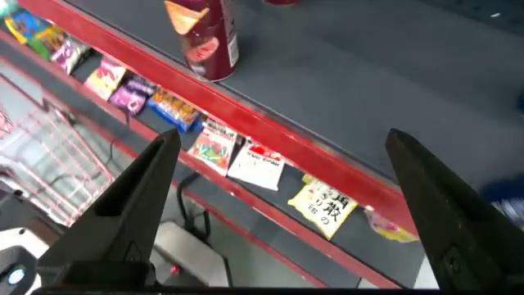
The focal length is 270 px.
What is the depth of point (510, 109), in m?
0.301
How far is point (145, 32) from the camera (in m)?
0.355
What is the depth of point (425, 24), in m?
0.363
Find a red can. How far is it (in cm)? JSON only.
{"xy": [201, 17], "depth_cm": 25.5}
